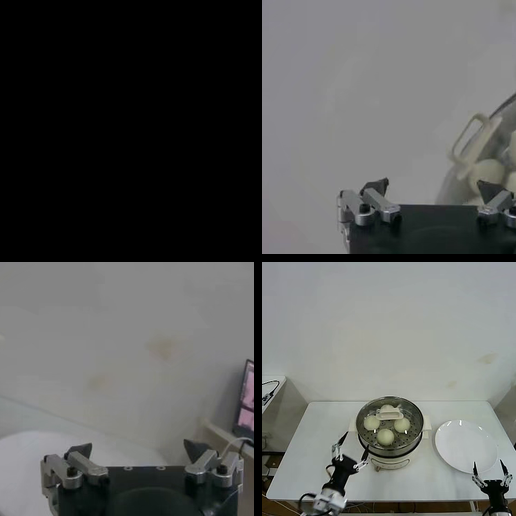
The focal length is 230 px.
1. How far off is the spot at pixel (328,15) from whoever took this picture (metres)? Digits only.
0.699
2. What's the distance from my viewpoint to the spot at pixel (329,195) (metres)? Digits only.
0.664
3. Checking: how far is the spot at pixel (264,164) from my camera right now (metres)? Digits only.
0.675
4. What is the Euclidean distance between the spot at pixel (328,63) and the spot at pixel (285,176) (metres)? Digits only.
0.337
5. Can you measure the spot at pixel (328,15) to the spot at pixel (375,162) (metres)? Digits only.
0.451
